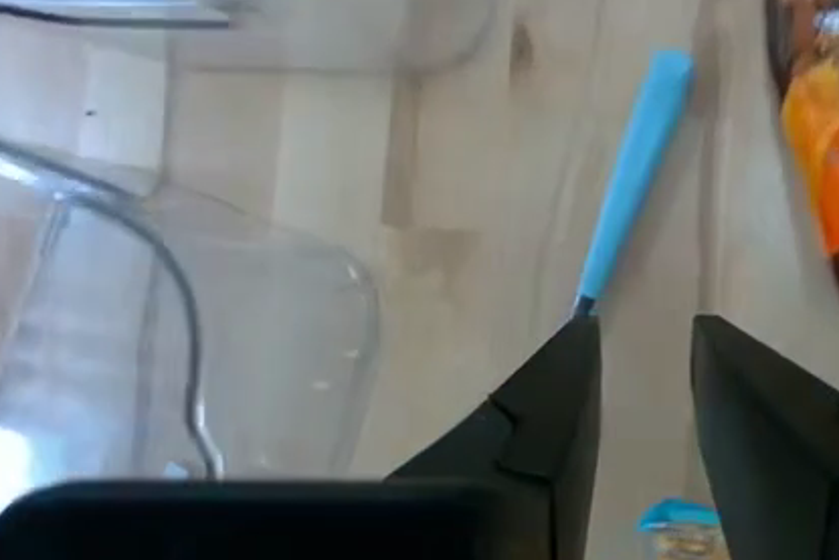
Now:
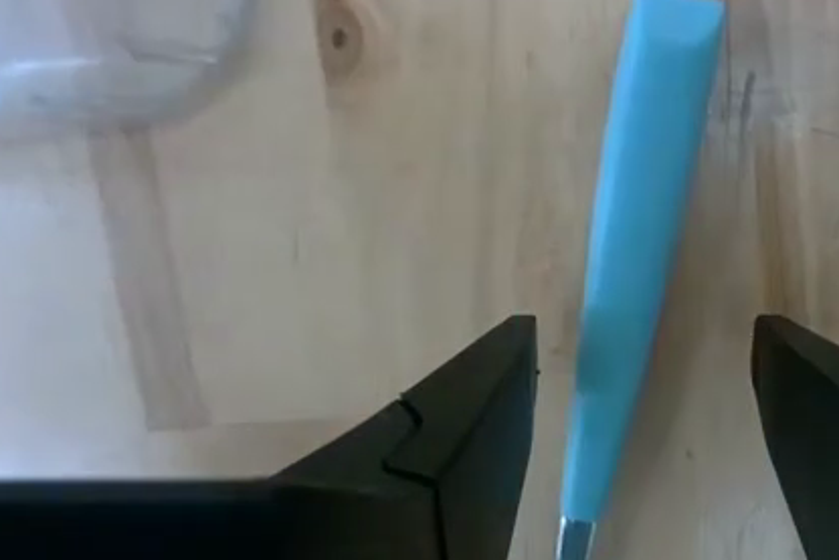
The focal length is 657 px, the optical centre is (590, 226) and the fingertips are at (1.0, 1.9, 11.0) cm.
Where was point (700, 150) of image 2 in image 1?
[675, 122]
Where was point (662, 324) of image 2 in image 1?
[644, 213]
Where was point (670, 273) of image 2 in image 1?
[650, 184]
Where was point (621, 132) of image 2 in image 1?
[637, 116]
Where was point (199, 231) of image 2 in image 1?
[433, 132]
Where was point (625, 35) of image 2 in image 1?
[647, 70]
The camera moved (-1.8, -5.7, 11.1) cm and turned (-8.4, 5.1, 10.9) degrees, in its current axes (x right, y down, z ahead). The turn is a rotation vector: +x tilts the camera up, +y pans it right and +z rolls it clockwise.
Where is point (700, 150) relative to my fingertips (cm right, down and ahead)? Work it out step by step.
In image 1: (675, 122)
Lens distortion: small
Corrected for the turn = (675, 122) rotated by (8.4, -5.1, -10.9) degrees = (587, 12)
Disparity in y = 12 − 150 = -138 px
Pixels from centre = 12 − 226 = -214 px
Depth = (focal length × move down − pixels from centre × move ahead) ÷ disparity = (657 × (-5.7) − (-214) × 11.1) ÷ (-138) = (-3744.9 − (-2375.4)) ÷ (-138) = -1369.5 ÷ (-138) = 9.9 cm
Right of the camera = (x − centre x) × depth ÷ focal length = (700 − 590) × 9.9 ÷ 657 = 1.7 cm
Down from the camera = (y − centre y) × depth ÷ focal length = (150 − 226) × 9.9 ÷ 657 = -1.1 cm
From the fingertips = (right, down, depth) − fingertips = (1.7, -1.1, 9.9) − (1.0, 1.9, 11.0) = (0.7, -3.0, -1.1) cm
Between the fingers? no
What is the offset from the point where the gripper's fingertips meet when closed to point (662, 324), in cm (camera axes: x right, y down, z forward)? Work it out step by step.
In image 1: (644, 213)
Lens distortion: small
Corrected for the turn = (644, 213) rotated by (8.4, -5.1, -10.9) degrees = (573, 112)
Disparity in y = 112 − 324 = -212 px
Pixels from centre = 112 − 226 = -114 px
Depth = (focal length × move down − pixels from centre × move ahead) ÷ disparity = (657 × (-5.7) − (-114) × 11.1) ÷ (-212) = (-3744.9 − (-1265.4)) ÷ (-212) = -2479.5 ÷ (-212) = 11.7 cm
Right of the camera = (x − centre x) × depth ÷ focal length = (662 − 590) × 11.7 ÷ 657 = 1.3 cm
Down from the camera = (y − centre y) × depth ÷ focal length = (324 − 226) × 11.7 ÷ 657 = 1.7 cm
From the fingertips = (right, down, depth) − fingertips = (1.3, 1.7, 11.7) − (1.0, 1.9, 11.0) = (0.3, -0.2, 0.7) cm
Between the fingers? maybe
